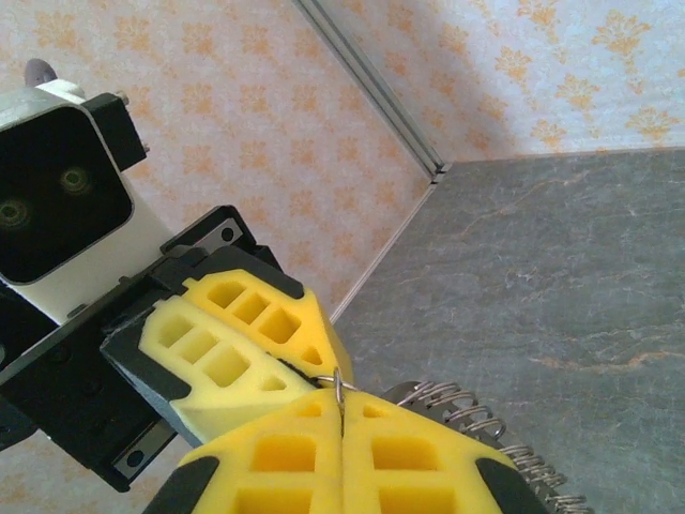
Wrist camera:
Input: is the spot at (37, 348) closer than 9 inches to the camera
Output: Yes
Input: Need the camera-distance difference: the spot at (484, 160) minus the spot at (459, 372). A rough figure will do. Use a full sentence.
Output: The depth offset of the spot at (484, 160) relative to the spot at (459, 372) is 10 inches.
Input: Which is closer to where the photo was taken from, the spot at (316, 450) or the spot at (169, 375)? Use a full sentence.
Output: From the camera's viewpoint, the closer of the spot at (316, 450) and the spot at (169, 375) is the spot at (316, 450).
